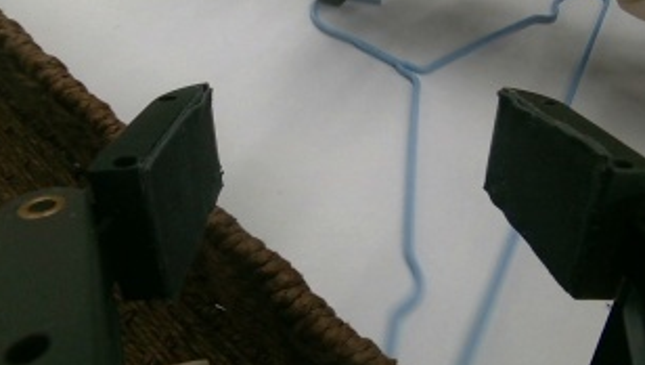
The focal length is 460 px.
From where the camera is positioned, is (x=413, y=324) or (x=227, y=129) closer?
(x=413, y=324)

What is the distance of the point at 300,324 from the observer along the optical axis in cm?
11.1

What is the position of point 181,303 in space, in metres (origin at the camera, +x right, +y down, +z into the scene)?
(-0.067, 0.057, 0.219)

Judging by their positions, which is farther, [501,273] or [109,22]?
[109,22]

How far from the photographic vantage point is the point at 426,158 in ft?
0.936

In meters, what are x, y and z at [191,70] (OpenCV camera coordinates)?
(-0.086, -0.074, 0.295)

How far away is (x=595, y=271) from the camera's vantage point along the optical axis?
0.082 meters

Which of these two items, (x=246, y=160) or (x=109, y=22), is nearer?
(x=246, y=160)

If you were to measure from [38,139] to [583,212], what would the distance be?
0.886 ft

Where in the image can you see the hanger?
(413, 170)

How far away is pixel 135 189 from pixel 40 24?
29.2cm

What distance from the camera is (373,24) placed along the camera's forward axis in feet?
1.113

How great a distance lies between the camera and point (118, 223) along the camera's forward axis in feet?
0.261

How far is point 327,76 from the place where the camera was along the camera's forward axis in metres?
0.308

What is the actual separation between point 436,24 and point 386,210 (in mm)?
172

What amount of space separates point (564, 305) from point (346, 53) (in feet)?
0.685

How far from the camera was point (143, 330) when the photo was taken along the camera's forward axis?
8.34 inches

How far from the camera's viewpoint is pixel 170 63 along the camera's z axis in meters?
0.296
